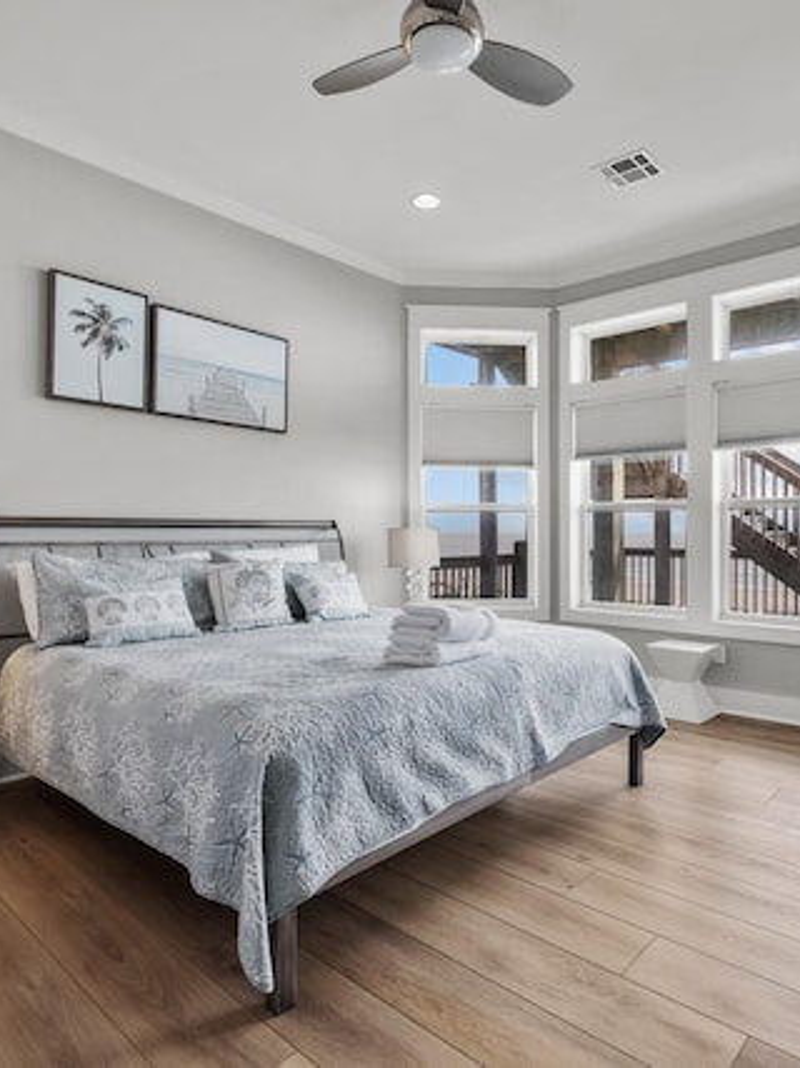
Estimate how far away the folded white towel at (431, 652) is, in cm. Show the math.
Edges: (383, 652), (492, 650)
True size: about 36.8 cm
Apparent size = sqrt((492 - 383)^2 + (652 - 650)^2) = 109 px
Focal length: about 690 px
Depth = focal length * true size / apparent size = 690 * 36.8 / 109 = 233.0 cm
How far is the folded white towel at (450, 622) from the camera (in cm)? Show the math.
Edges: (393, 618), (497, 626)
True size: about 36.5 cm
Apparent size = sqrt((497 - 393)^2 + (626 - 618)^2) = 104 px
Depth = focal length * true size / apparent size = 690 * 36.5 / 104 = 242.2 cm
